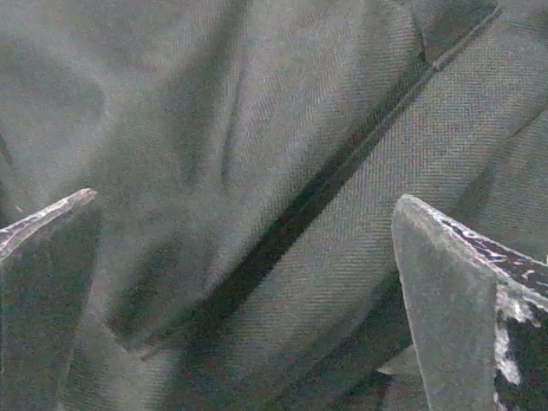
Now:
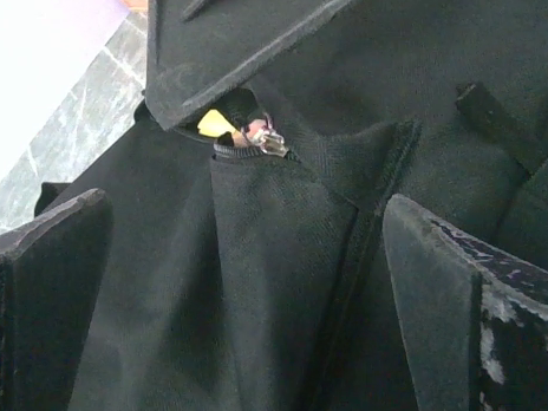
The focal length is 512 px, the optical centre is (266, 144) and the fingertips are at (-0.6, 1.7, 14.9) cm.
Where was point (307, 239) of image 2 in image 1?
[370, 59]
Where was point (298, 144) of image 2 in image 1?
out of view
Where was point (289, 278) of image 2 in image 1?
[331, 93]
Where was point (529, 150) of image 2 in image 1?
out of view
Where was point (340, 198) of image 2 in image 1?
[418, 32]
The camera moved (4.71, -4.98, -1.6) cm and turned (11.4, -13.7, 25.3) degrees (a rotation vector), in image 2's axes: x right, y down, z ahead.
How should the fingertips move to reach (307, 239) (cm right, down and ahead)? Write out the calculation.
Match in image 1: (370, 59)
Lens distortion: small
Corrected for the turn = (370, 59) rotated by (-11.4, 13.7, -25.3) degrees = (471, 91)
Disparity in x = 471 - 307 = 164 px
Pixels from centre = 471 - 266 = 205 px
Depth = (focal length * move right - pixels from centre * move ahead) / disparity = (512 * 4.71 - 205 * (-1.6)) / 164 = (2411.52 - (-328)) / 164 = 2739.52 / 164 = 16.7 cm
Right of the camera = (x - centre x) * depth / focal length = (307 - 266) * 16.7 / 512 = 1.3 cm
Down from the camera = (y - centre y) * depth / focal length = (239 - 144) * 16.7 / 512 = 3.1 cm
From the fingertips = (right, down, depth) - fingertips = (1.3, 3.1, 16.7) - (-0.6, 1.7, 14.9) = (1.9, 1.4, 1.8) cm
Between the fingers? no
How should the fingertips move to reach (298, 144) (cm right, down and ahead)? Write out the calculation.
Match in image 1: out of view, so can't triangulate
Depth: about 16.9 cm
Right of the camera = (x - centre x) * depth / focal length = (298 - 266) * 16.9 / 512 = 1.1 cm
Down from the camera = (y - centre y) * depth / focal length = (144 - 144) * 16.9 / 512 = 0.0 cm
From the fingertips = (right, down, depth) - fingertips = (1.1, 0.0, 16.9) - (-0.6, 1.7, 14.9) = (1.7, -1.7, 2.0) cm
Between the fingers? no
